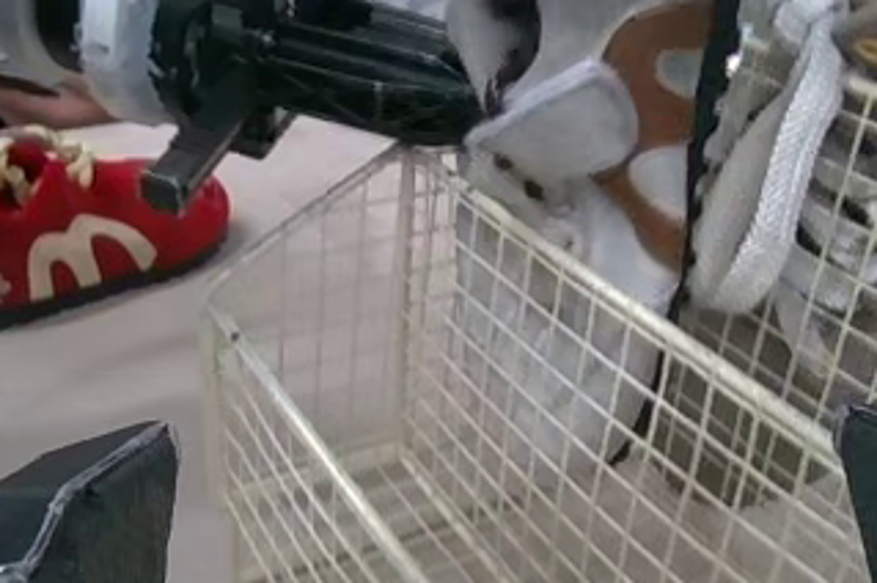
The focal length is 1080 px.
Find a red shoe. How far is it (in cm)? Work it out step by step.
Position in the image: (45, 226)
Endpoints: (40, 131), (91, 300)
Size in the image = √((91 − 40)² + (300 − 131)²) = 177 px
Real size ≈ 8.1 cm
Depth = focal length × real size ÷ size in the image = 1080 × 8.1 ÷ 177 = 49.4 cm
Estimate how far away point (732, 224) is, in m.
0.250
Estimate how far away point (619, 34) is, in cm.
23.0
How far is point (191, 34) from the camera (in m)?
0.277
